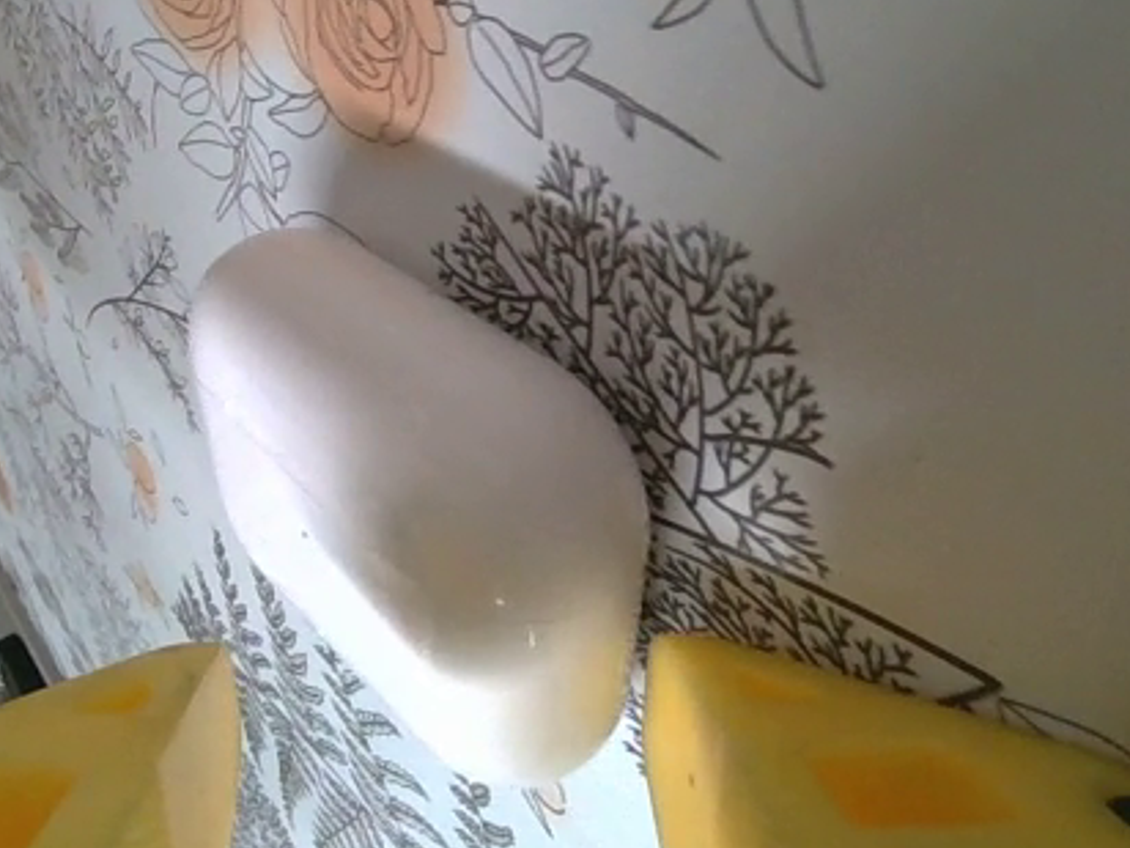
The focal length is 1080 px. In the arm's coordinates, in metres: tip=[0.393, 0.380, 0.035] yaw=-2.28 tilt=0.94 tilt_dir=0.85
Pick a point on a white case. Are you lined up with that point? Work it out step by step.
White case: pixel (410, 500)
Spot straight below the gripper: (444, 687)
Error right in the image ≈ -0.004 m
Error up in the image ≈ 0.018 m
Image right, in the arm's axes = (cos(yaw), sin(yaw)) = (cos(-2.28), sin(-2.28)) = (-0.651, -0.759)
Image up, in the arm's axes = (-sin(yaw), cos(yaw)) = (0.759, -0.651)
Move = error right × image right + error up × image up = -0.004 × (-0.651, -0.759) + 0.018 × (0.759, -0.651) = (0.016, -0.009) m
Target = tip + move = (0.393, 0.380) + (0.016, -0.009) = (0.409, 0.371) m
Distance to move = √(0.016² + (-0.009)²) = 0.018 m
Lined up (within 0.02 m)? 0.018 < 0.02, so yes
